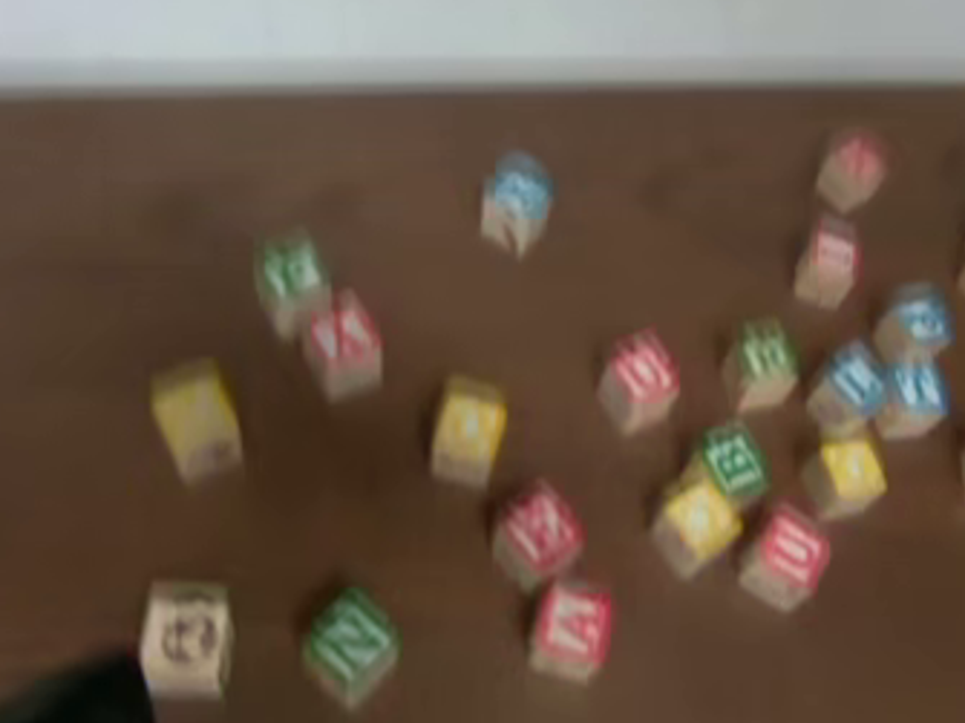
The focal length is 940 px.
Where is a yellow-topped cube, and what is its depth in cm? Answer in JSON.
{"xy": [468, 427], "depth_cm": 45.3}
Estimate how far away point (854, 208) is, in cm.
64.3
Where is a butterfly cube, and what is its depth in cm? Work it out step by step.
Pixel: (188, 632)
Opposite edges: (143, 637), (232, 642)
Size in pixels = sqrt((232 - 143)^2 + (642 - 637)^2) = 89 px
True size: about 3.5 cm
Depth = focal length * true size / size in pixels = 940 * 3.5 / 89 = 37.0 cm
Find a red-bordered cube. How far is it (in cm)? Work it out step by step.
Pixel: (571, 638)
Opposite edges: (561, 676), (584, 587)
Size in pixels = sqrt((584 - 561)^2 + (676 - 587)^2) = 92 px
True size: about 4.1 cm
Depth = focal length * true size / size in pixels = 940 * 4.1 / 92 = 41.9 cm
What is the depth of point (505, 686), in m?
0.42
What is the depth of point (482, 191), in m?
0.58
